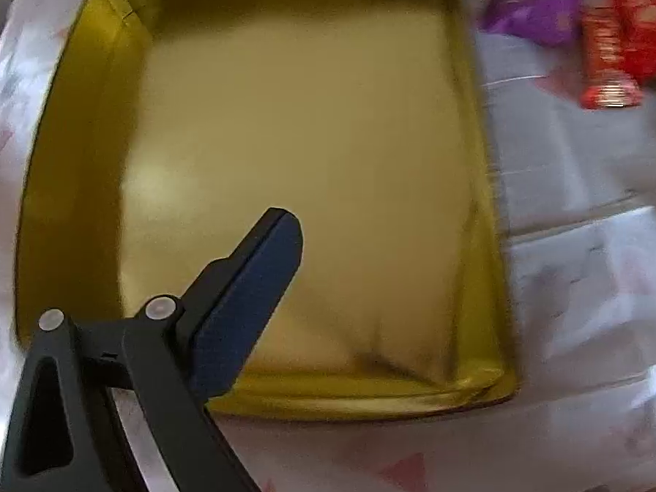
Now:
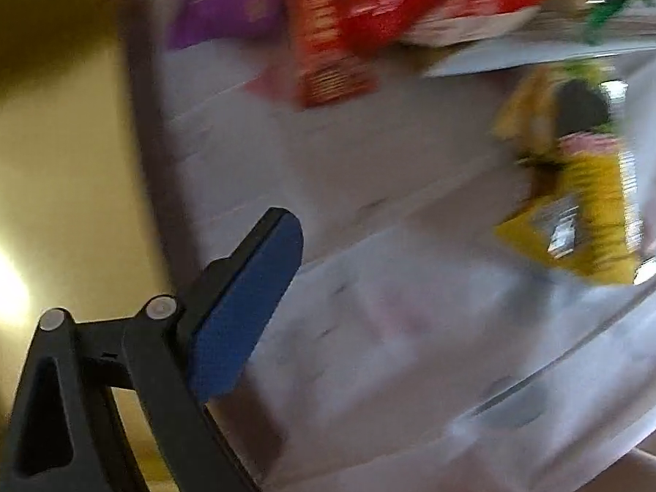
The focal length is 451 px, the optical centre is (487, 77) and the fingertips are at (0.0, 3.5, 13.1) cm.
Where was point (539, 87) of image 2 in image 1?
out of view
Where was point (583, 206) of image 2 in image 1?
out of view
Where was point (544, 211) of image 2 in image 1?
out of view
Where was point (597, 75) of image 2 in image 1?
out of view
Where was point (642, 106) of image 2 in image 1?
out of view
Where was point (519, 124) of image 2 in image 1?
out of view
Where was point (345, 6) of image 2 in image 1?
[628, 41]
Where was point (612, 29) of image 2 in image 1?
out of view
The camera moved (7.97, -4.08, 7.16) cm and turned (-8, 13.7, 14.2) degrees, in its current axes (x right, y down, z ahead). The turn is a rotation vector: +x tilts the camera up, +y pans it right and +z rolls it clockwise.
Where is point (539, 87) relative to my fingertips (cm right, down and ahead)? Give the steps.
Match in image 1: out of view, so can't triangulate
Depth by eye ≈ 21.1 cm
Right of the camera = (x - centre x) · depth / focal length = (539 - 487) · 21.1 / 451 = 2.4 cm
Down from the camera = (y - centre y) · depth / focal length = (87 - 77) · 21.1 / 451 = 0.5 cm
From the fingertips = (right, down, depth) - fingertips = (2.4, 0.5, 21.1) - (0.0, 3.5, 13.1) = (2.4, -3.0, 8.0) cm
Between the fingers? no
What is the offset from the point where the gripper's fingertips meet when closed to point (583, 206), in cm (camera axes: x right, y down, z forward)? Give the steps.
Match in image 1: out of view, so can't triangulate
Depth by eye ≈ 18.6 cm
Right of the camera ≈ 4.1 cm
Down from the camera ≈ 5.5 cm
From the fingertips = (right, down, depth) - fingertips = (4.1, 5.5, 18.6) - (0.0, 3.5, 13.1) = (4.1, 2.0, 5.5) cm
Between the fingers? no
